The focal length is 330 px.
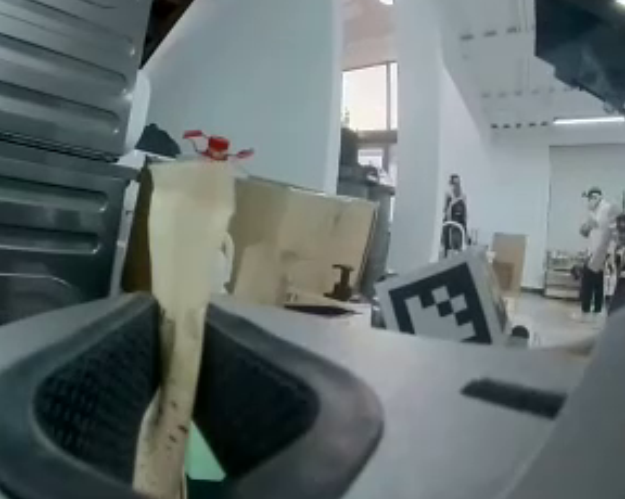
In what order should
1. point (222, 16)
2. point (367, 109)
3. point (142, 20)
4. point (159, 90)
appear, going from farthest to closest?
point (367, 109), point (159, 90), point (222, 16), point (142, 20)

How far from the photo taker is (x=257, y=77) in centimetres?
140.9

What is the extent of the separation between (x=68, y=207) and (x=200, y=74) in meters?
1.41

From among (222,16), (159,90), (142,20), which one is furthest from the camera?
(159,90)

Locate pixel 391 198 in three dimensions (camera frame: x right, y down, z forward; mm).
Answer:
(490, -295, 2145)

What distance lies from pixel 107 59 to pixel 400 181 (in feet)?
5.99

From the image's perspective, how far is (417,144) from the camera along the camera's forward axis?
2004 millimetres

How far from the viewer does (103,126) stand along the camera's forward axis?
544 millimetres

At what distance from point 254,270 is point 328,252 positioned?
0.820 feet

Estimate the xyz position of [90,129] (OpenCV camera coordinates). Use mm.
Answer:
(-435, -226, 521)

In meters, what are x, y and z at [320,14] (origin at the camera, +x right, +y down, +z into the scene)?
(0.110, -0.981, 1.232)

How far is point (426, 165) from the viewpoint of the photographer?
1997 mm

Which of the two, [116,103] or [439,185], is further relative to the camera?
[439,185]

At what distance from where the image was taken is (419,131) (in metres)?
1.99

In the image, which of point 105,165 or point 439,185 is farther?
point 439,185

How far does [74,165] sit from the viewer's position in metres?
0.52

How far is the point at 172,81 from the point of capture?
172.6 cm

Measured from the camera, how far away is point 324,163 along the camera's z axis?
128.7 centimetres

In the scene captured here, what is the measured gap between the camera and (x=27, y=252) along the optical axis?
480mm

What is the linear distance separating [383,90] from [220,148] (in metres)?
3.75

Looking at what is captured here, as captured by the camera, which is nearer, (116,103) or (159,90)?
(116,103)

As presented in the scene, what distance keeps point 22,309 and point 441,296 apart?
0.69 meters

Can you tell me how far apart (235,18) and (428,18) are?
1.26 metres
